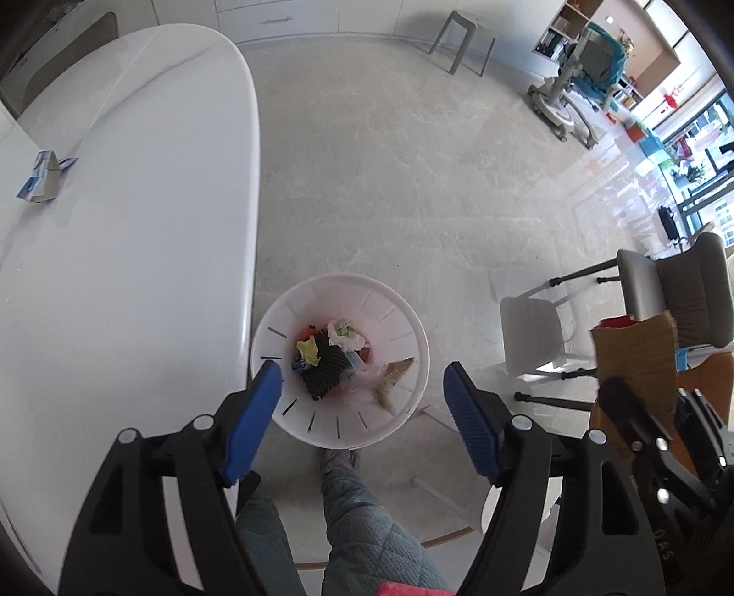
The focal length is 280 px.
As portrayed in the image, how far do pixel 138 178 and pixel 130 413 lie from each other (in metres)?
0.175

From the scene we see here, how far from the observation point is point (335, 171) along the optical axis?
39.98 inches

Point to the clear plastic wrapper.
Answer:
[367, 373]

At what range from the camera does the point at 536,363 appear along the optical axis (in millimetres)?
1001

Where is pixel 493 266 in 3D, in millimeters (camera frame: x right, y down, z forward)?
(521, -129, 1027)

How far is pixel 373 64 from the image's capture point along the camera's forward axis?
1228mm

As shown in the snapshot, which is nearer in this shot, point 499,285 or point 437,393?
point 437,393

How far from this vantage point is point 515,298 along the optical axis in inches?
40.41

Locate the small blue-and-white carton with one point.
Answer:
(41, 176)

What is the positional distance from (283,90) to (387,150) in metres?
0.652

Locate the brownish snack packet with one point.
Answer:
[392, 383]

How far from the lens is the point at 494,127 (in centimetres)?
123.9

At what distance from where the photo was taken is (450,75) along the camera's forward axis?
51.47 inches

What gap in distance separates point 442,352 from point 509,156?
1.096m

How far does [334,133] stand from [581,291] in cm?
139.6

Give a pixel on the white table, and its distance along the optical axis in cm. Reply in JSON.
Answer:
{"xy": [137, 229], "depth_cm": 14.9}

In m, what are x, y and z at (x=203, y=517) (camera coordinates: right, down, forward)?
(-0.036, 0.050, 0.042)

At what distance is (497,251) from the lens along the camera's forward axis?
3.434 ft

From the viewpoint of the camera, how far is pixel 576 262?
1125 millimetres

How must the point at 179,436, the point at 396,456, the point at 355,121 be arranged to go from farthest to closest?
the point at 355,121 → the point at 396,456 → the point at 179,436

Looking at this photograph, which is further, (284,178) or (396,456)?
(284,178)

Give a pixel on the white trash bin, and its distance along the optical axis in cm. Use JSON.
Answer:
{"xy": [399, 298], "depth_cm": 39.6}
